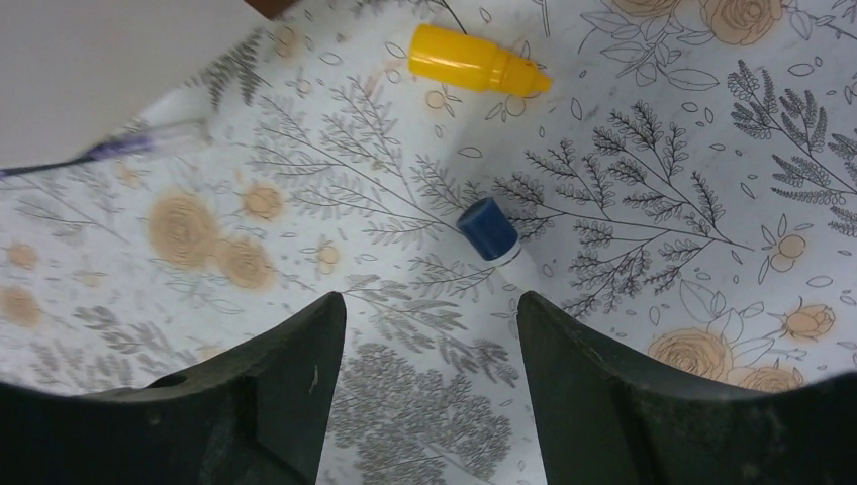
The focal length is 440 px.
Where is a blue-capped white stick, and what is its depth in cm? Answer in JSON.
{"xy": [488, 227], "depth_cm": 19.6}
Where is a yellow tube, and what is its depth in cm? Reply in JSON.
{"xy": [475, 63], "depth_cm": 17.9}
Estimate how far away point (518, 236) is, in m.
0.215
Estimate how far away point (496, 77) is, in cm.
18.0
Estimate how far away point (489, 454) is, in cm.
25.1
